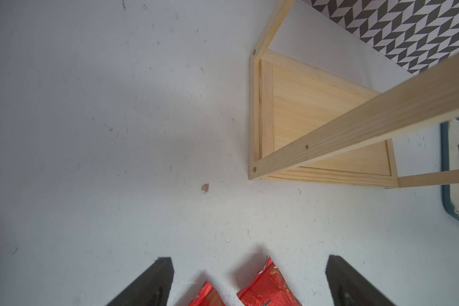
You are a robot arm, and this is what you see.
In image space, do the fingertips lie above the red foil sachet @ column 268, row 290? Yes.
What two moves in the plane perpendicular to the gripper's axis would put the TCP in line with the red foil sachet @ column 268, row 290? Right: 3.1 cm and down: 12.5 cm.
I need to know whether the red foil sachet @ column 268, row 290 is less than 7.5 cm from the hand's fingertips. No.
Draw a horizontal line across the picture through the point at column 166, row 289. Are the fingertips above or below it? Above.
